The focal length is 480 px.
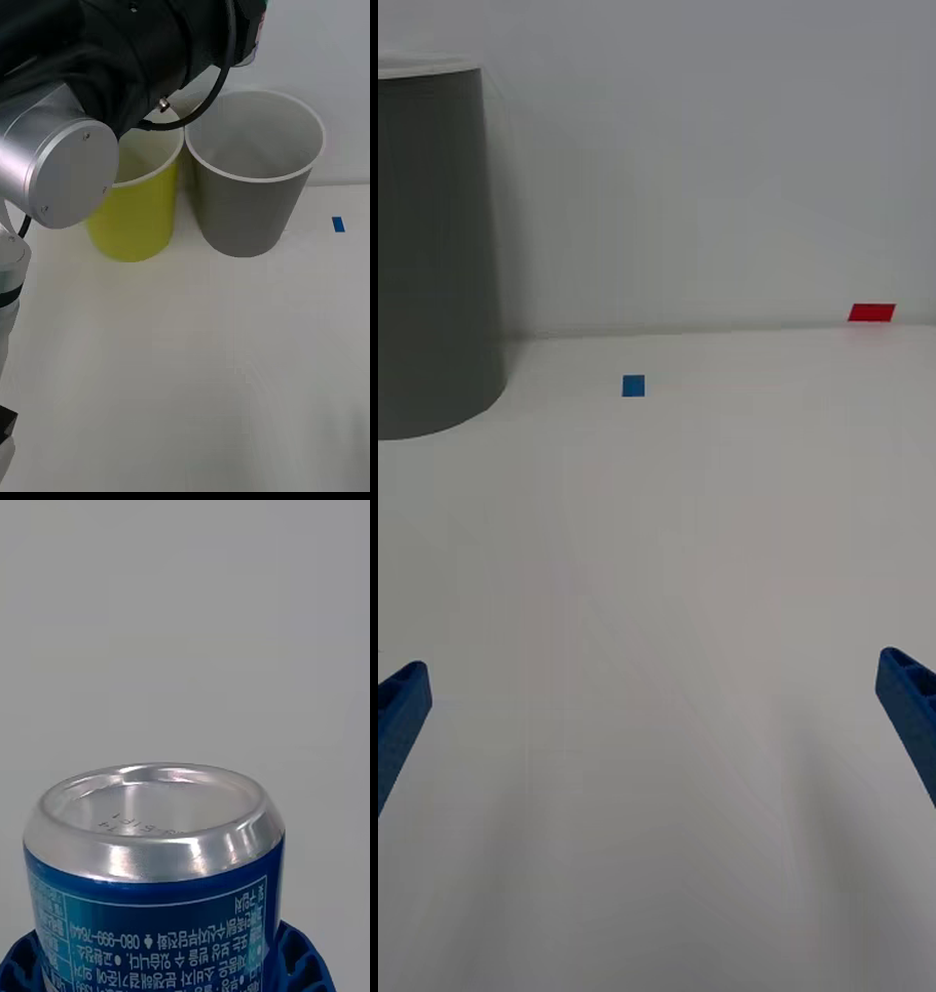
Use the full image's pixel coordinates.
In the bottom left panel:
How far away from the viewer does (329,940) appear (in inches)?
19.39

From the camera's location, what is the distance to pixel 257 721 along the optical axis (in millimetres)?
380

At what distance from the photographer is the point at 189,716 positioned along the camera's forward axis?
33.6 cm

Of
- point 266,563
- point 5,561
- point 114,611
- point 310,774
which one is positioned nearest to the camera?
point 5,561

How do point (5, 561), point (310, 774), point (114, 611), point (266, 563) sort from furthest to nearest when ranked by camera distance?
point (310, 774) > point (266, 563) > point (114, 611) > point (5, 561)

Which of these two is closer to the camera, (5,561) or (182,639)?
(5,561)

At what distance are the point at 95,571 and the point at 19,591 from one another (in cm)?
4.8

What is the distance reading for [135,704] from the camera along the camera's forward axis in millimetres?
308

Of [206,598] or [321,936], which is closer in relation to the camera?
[206,598]

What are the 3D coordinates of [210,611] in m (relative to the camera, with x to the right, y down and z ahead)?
(0.017, -0.091, 0.335)

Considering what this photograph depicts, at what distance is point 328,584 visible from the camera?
40.5 cm

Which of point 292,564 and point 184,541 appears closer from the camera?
point 184,541

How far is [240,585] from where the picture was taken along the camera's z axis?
1.140ft

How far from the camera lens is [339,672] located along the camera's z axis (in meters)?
0.43

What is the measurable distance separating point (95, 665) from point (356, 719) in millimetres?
276

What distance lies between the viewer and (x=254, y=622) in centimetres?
36.1

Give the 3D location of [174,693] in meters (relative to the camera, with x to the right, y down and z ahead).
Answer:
(-0.007, -0.035, 0.326)

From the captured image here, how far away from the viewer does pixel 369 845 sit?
0.52 meters

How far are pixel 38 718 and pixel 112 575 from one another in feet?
0.31

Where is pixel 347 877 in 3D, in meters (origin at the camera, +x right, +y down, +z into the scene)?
(0.168, 0.136, 0.496)

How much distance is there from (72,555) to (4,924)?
0.699 ft

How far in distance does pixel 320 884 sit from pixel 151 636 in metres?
0.30

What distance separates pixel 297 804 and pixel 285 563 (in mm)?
198
